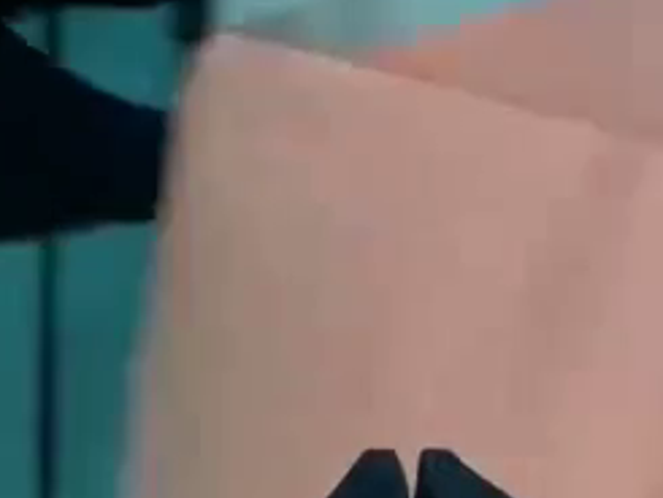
extra camera distance pixel (x=239, y=326) compared to pixel (x=442, y=14) = 5cm
real distance pixel (x=447, y=474) to pixel (x=369, y=334) = 21cm
pixel (x=369, y=334) depth value = 30cm
estimated 3D distance, pixel (x=442, y=169) to pixel (x=296, y=215) = 6cm
spatial distance pixel (x=442, y=14) to pixel (x=239, y=326) = 14cm
pixel (x=447, y=474) z-depth = 9cm
pixel (x=296, y=215) vs pixel (x=599, y=420) closest = Pixel (x=599, y=420)
